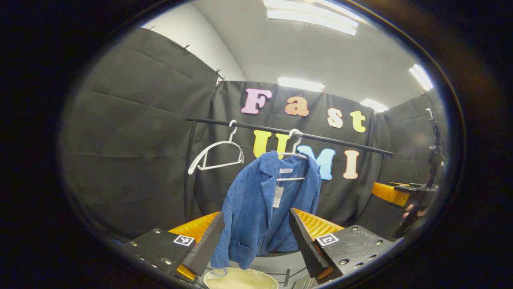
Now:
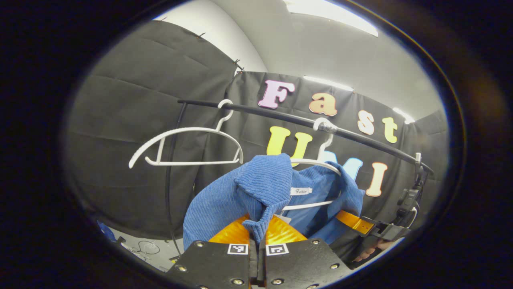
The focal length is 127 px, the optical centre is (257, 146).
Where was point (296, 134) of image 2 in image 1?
[276, 134]
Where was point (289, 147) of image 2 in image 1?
[272, 145]
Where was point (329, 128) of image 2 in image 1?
[298, 134]
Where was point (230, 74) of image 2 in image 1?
[213, 84]
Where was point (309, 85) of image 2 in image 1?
[284, 90]
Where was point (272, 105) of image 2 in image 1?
[254, 111]
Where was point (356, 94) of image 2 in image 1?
[325, 94]
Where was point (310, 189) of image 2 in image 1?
[291, 169]
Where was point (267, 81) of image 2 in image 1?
[247, 89]
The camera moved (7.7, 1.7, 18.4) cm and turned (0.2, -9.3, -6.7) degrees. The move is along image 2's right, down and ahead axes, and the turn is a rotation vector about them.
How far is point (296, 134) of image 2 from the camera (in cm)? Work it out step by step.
Same point in image 1: (276, 134)
Lens distortion: small
Without the rotation = (276, 134) rotated by (-0.2, 9.3, 6.7) degrees = (299, 138)
Shift in y = 138 − 134 = 4 px, too small to triangulate
Depth ≈ 94.7 cm
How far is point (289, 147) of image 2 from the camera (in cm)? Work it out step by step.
Same point in image 1: (272, 145)
Lens distortion: small
Without the rotation = (272, 145) rotated by (-0.2, 9.3, 6.7) degrees = (293, 148)
Shift in x = 293 − 289 = 4 px, too small to triangulate
Depth ≈ 94.1 cm
